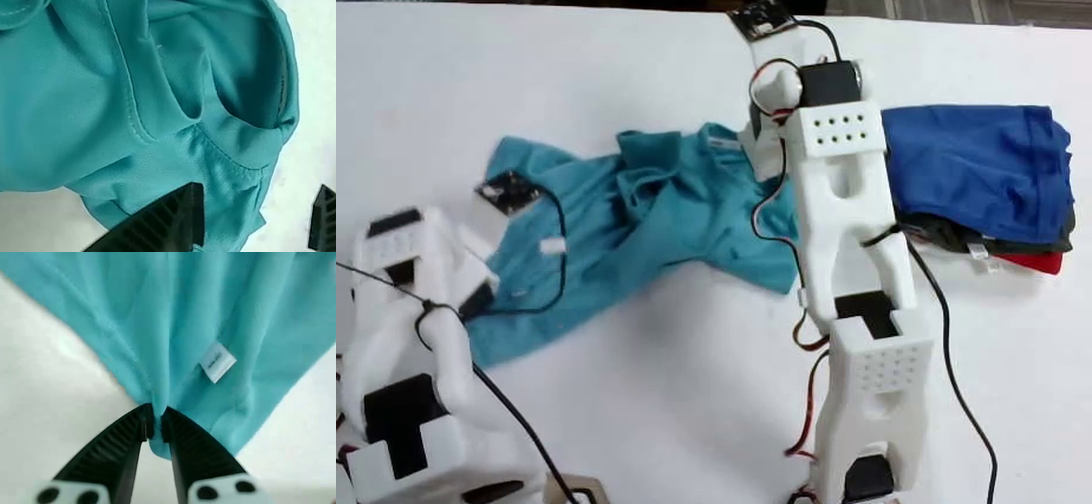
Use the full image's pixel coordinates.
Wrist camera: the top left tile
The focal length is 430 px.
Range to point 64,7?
20 centimeters
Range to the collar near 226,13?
21 centimeters
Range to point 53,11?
20 centimeters
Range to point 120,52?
20 centimeters
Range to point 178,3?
21 centimeters
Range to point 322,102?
21 centimeters
